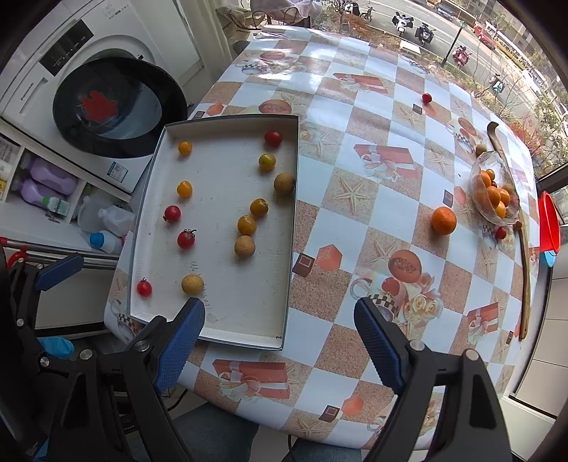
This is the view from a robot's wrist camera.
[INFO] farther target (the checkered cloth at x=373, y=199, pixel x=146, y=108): pixel x=146, y=108
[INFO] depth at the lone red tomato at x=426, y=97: 27.3 cm
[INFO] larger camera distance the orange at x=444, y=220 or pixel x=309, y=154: pixel x=309, y=154
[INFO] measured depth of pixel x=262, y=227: 26.7 cm
